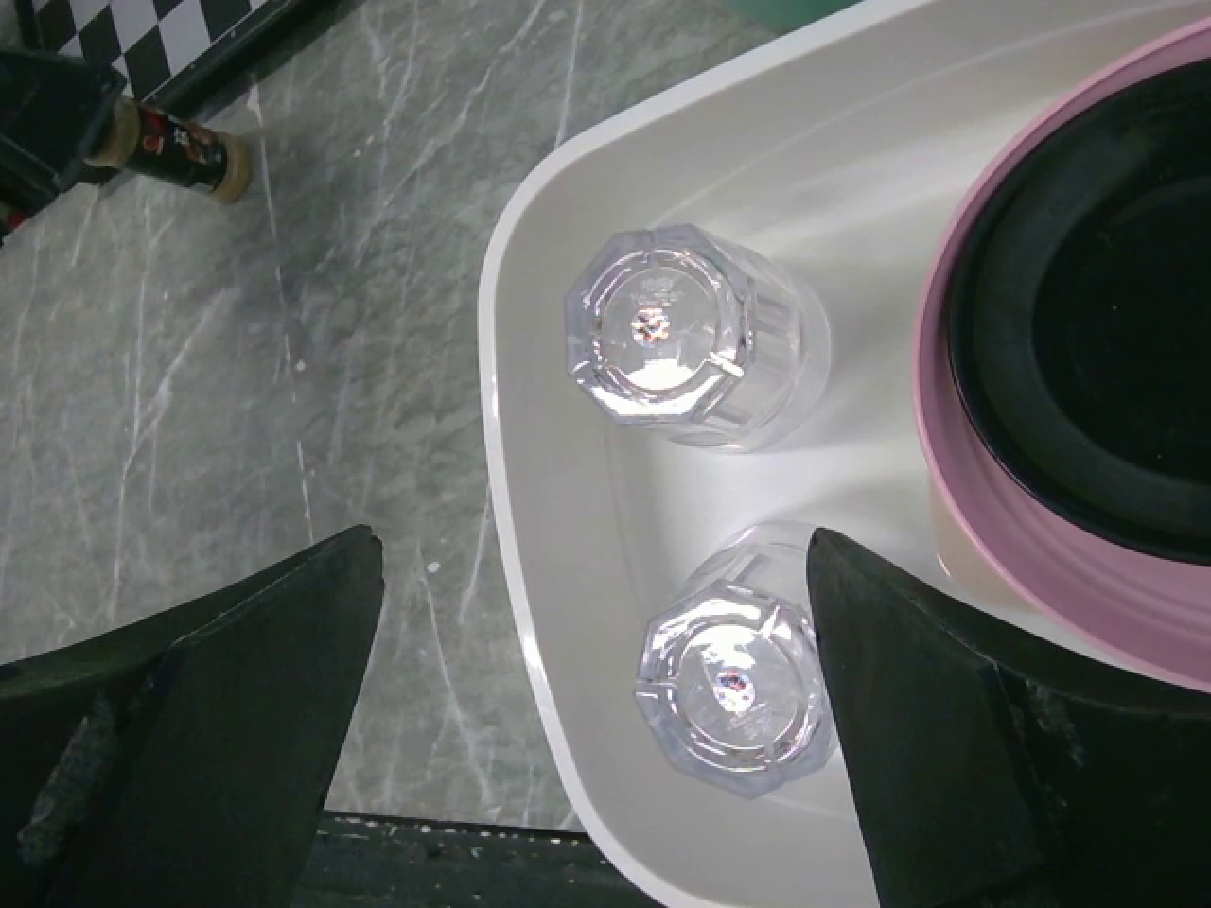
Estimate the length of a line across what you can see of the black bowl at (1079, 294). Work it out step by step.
True span ≈ 12.9 cm
Edge pixels: (1078, 116), (1078, 524)
Apparent span = 524 - 116 = 408 px
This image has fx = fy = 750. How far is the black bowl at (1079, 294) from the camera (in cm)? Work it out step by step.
Depth = focal length × true span / apparent span = 750 × 12.9 / 408 = 23.7 cm
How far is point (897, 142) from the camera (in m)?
0.27
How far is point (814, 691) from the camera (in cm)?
21.9
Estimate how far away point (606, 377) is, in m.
0.24
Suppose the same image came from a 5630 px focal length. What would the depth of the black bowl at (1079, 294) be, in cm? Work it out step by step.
Depth = focal length × true span / apparent span = 5630 × 12.9 / 408 = 178.0 cm
